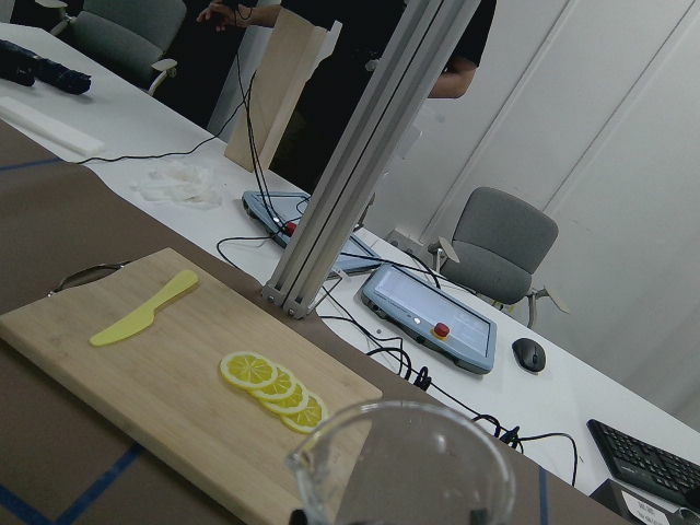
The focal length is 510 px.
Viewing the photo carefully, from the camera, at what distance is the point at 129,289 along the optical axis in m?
0.548

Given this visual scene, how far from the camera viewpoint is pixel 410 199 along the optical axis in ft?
8.388

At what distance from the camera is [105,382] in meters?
0.437

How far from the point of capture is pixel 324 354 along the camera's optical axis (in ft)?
2.014

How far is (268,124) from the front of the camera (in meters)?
1.277

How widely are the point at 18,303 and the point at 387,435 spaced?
45.2 cm

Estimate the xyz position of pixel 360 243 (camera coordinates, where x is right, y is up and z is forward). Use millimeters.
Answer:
(21, 41, 1180)

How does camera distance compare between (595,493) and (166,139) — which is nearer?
(595,493)

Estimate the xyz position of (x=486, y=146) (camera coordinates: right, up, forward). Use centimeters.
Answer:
(63.0, 53.7, 236.5)

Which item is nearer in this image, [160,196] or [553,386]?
[160,196]

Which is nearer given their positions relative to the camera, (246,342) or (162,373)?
(162,373)

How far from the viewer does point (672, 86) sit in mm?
2089

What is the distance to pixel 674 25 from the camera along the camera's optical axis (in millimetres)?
2018

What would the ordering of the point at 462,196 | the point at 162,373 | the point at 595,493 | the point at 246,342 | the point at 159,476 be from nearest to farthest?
the point at 159,476 → the point at 162,373 → the point at 246,342 → the point at 595,493 → the point at 462,196

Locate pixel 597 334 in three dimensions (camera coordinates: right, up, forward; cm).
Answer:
(122.8, -36.6, 252.0)

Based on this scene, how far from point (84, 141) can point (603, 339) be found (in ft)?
7.943

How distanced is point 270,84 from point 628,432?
114.1 centimetres

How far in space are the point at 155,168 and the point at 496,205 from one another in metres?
1.400

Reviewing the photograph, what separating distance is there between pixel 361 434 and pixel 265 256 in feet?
2.706

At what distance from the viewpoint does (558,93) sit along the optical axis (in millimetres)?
2214

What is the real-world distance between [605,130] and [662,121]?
221mm

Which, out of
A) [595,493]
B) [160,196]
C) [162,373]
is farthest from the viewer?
[160,196]

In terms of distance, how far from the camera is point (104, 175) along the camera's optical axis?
0.966 metres
